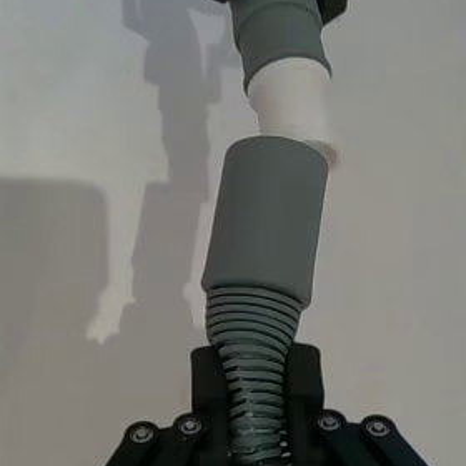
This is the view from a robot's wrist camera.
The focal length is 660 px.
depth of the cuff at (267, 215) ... 6.6 inches
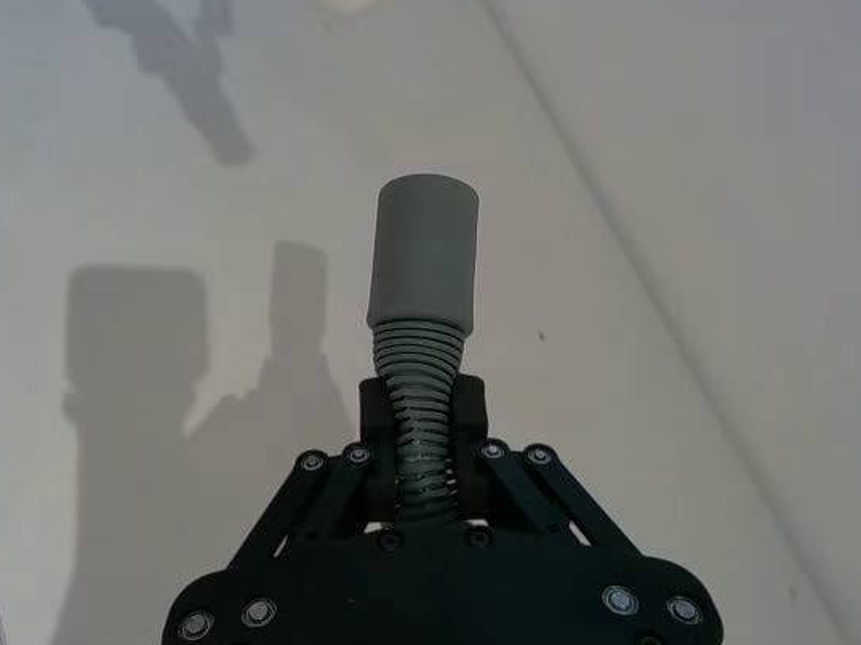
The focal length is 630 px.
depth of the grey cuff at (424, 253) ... 6.4 inches
